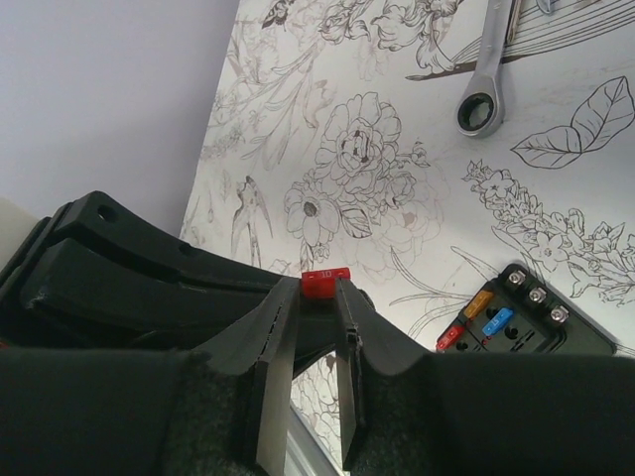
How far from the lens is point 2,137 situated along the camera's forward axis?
0.533 metres

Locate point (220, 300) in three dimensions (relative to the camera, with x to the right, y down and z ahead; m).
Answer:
(-0.038, 0.023, 0.147)

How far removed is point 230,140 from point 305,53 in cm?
18.3

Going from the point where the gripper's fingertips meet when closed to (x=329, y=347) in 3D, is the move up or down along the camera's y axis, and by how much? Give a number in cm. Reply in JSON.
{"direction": "down", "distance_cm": 2.9}

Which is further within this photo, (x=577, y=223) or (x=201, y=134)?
(x=201, y=134)

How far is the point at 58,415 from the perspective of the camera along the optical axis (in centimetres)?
3.0

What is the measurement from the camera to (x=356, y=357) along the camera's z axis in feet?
0.290

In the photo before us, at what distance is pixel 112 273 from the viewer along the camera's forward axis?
0.130m

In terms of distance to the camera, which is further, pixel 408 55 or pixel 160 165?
pixel 160 165

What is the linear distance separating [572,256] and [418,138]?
0.144 meters

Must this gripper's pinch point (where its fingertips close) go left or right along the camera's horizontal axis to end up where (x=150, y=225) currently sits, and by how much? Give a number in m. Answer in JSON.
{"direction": "left", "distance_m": 0.063}

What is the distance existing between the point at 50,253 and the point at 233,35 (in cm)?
57.4

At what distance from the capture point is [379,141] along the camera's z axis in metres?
0.344

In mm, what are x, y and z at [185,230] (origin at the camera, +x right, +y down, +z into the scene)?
(-237, -17, 682)

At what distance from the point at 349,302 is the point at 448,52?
26.0 centimetres

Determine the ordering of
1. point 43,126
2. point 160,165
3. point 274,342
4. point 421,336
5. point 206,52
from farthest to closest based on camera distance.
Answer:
point 160,165 → point 206,52 → point 43,126 → point 421,336 → point 274,342

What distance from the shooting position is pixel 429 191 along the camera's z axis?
29.9cm

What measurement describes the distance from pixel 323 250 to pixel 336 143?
0.107 metres

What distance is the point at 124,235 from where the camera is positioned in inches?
5.65

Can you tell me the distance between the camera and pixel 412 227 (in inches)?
12.13

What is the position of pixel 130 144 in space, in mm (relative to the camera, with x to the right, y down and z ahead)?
(-303, -153, 617)

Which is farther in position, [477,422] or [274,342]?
[274,342]

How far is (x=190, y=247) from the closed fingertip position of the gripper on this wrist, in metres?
0.052

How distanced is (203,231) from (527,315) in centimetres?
50.5

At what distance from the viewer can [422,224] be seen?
0.302m

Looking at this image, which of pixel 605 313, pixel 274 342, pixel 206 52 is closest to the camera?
pixel 274 342

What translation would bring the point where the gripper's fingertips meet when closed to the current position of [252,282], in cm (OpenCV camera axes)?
(-2.2, -0.1, 1.0)
